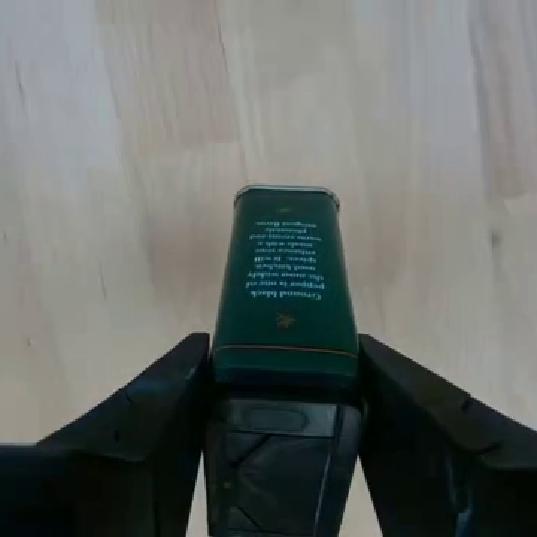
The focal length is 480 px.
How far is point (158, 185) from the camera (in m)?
0.199
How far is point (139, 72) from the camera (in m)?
0.193
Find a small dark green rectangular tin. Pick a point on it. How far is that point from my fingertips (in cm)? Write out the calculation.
Where the fingertips would meet: pixel (278, 358), depth ≈ 11.0 cm
Small dark green rectangular tin: pixel (284, 337), depth ≈ 8.7 cm
Ahead = object depth − fingertip depth = 8.7 − 11.0 = -2.3 cm
Right of the fingertips ≈ -0.1 cm
Down from the fingertips ≈ -0.8 cm
Total distance = √(ahead² + right² + down²) = √((-2.3)² + (-0.1)² + (-0.8)²) = 2.4 cm
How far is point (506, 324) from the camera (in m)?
0.205
